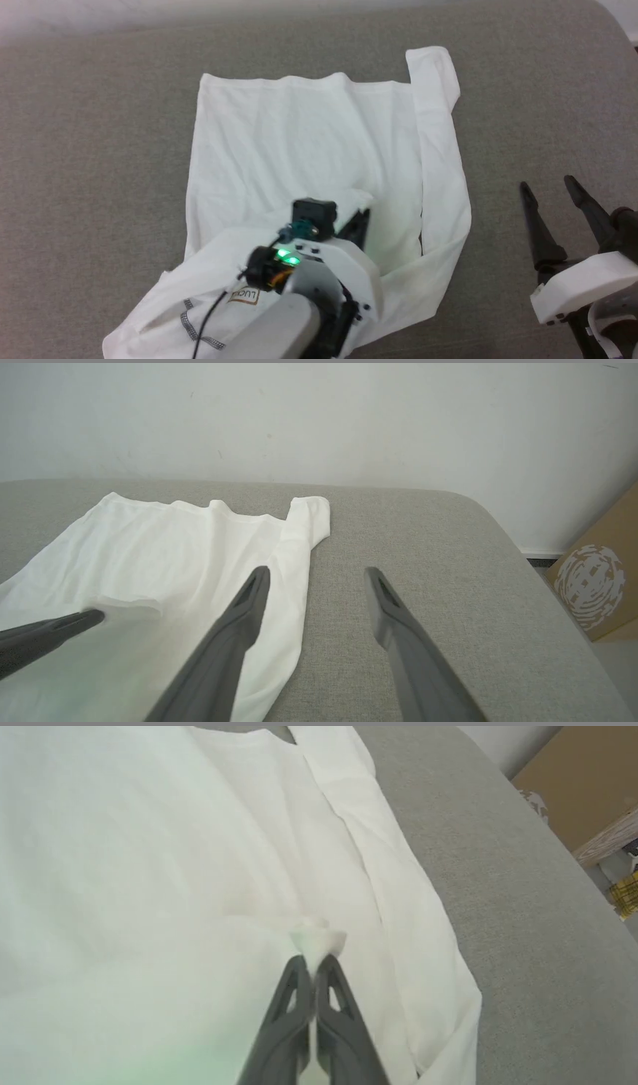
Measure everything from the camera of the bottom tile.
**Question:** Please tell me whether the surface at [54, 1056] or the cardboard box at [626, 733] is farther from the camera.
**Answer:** Of the surface at [54, 1056] and the cardboard box at [626, 733], the more distant from the viewpoint is the cardboard box at [626, 733].

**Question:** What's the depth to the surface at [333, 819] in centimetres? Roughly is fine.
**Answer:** The surface at [333, 819] appears at a camera distance of 26 cm.

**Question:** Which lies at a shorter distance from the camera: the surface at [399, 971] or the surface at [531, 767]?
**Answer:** In the comparison between the surface at [399, 971] and the surface at [531, 767], the closer to the camera is the surface at [399, 971].

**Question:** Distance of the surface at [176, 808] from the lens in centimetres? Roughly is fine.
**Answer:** The surface at [176, 808] has a depth from the camera of 21 cm.

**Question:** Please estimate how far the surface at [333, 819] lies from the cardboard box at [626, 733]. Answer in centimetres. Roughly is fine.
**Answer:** The distance separating the surface at [333, 819] and the cardboard box at [626, 733] is roughly 88 cm.

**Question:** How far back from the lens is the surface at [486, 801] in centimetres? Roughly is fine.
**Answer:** The surface at [486, 801] has a depth from the camera of 39 cm.

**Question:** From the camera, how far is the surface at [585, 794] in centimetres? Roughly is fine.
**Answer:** The distance from the camera to the surface at [585, 794] is 81 cm.

